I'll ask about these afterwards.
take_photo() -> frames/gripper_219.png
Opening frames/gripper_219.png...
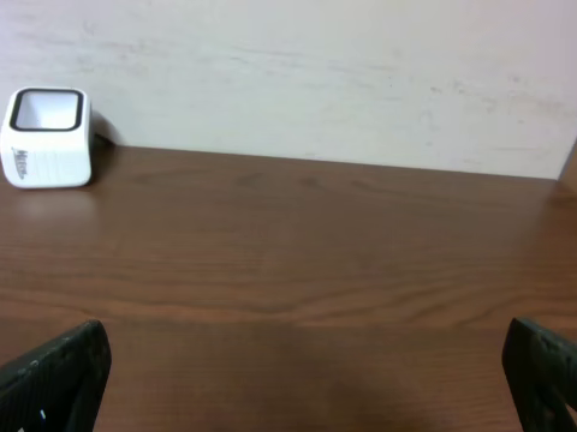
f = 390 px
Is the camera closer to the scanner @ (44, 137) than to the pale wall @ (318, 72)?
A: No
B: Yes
B
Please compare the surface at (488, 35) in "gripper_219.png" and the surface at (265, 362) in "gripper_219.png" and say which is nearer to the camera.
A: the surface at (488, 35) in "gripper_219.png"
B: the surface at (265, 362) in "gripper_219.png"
B
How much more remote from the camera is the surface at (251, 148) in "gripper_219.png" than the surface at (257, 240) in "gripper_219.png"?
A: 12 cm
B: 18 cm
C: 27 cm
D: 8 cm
B
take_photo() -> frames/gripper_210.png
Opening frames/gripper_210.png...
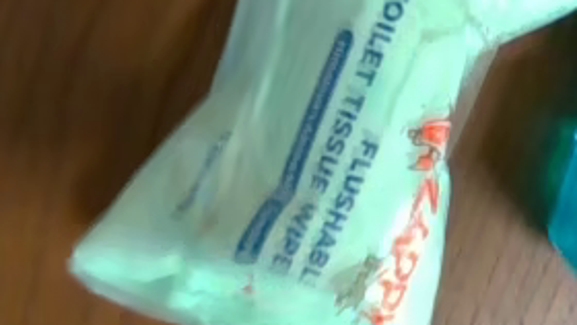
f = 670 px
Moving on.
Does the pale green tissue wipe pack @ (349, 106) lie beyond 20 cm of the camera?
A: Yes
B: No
B
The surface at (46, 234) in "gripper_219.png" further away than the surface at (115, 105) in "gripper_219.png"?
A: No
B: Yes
A
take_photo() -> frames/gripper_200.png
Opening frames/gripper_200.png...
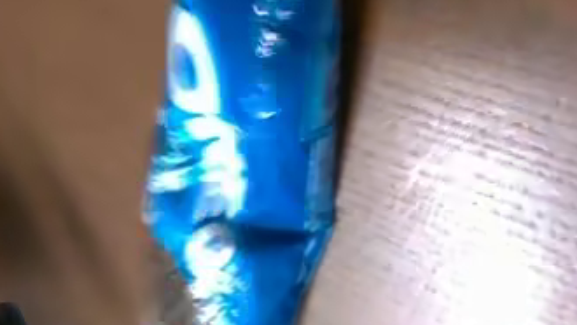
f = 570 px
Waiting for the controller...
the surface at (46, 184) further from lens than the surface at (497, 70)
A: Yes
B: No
A
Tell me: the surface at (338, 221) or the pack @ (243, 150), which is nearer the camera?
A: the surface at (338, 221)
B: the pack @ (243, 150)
B
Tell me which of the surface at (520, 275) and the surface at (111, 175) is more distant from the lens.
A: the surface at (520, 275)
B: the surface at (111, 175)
B
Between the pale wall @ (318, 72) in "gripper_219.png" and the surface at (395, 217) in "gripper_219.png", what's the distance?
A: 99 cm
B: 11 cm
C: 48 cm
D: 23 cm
D
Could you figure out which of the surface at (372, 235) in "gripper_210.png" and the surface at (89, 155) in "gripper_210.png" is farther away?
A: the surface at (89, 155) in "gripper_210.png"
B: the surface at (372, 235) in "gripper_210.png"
A
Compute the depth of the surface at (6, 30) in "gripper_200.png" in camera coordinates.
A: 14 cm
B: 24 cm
B
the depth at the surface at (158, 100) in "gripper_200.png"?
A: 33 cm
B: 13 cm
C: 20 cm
C
